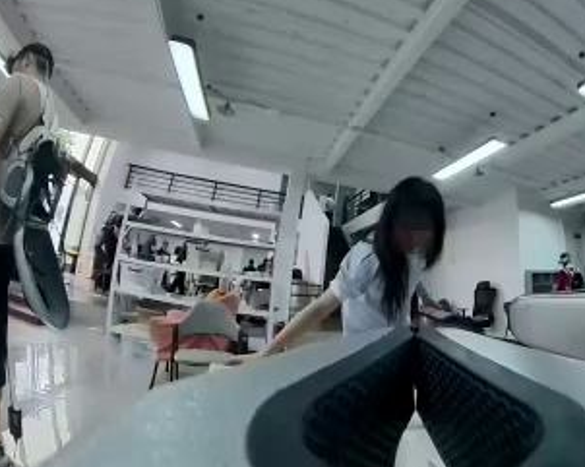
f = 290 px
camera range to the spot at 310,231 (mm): 7371
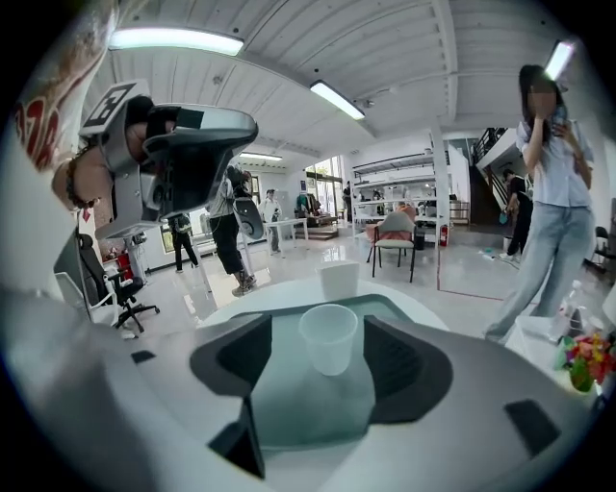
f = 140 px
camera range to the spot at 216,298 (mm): 1671
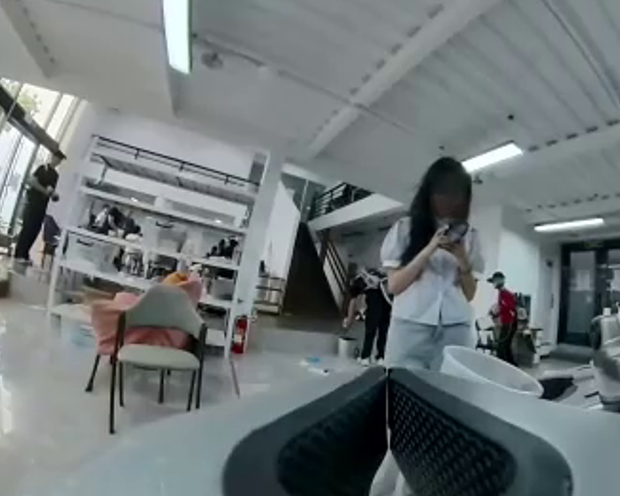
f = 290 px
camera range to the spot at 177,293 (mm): 1877
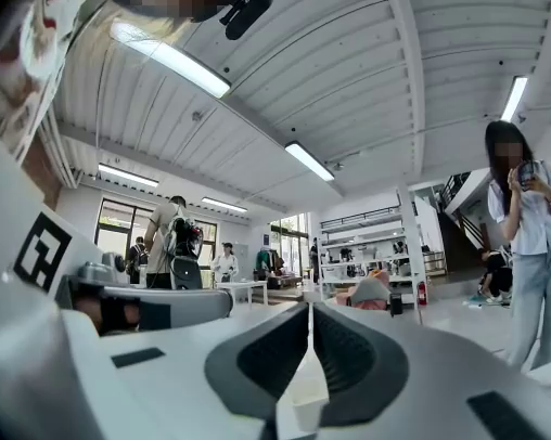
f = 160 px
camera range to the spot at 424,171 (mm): 2622
